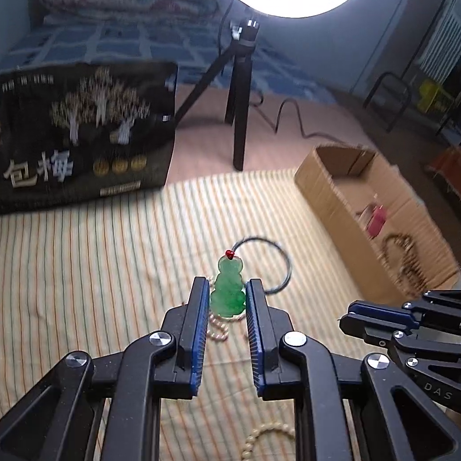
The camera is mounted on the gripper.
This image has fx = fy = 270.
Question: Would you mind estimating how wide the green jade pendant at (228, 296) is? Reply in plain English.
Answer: I'd put it at 1.3 cm.

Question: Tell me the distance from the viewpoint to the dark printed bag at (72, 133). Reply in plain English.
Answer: Maybe 22.1 cm.

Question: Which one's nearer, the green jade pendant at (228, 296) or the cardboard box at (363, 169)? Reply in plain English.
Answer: The green jade pendant, I think.

